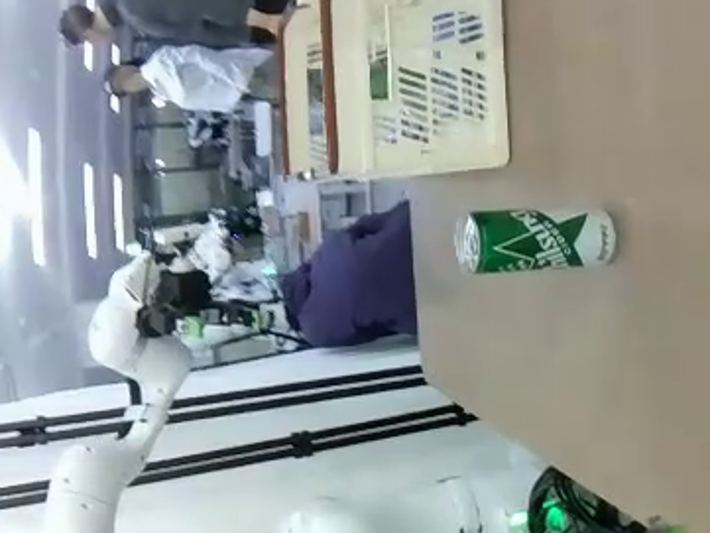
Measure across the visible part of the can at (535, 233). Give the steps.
Physical size ~ 4.9 cm
Endpoints: (534, 210), (537, 269)
Size in pixels = sqrt((537 - 534)**2 + (269 - 210)**2) = 59 px
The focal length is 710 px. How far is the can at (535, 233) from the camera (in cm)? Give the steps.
Distance = focal length * physical size / size in pixels = 710 * 4.9 / 59 = 59.0 cm
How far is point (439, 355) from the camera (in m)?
1.087
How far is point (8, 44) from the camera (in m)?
3.614
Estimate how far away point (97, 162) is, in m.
5.887
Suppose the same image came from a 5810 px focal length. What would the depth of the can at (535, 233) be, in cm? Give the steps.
Distance = focal length * physical size / size in pixels = 5810 * 4.9 / 59 = 482.5 cm
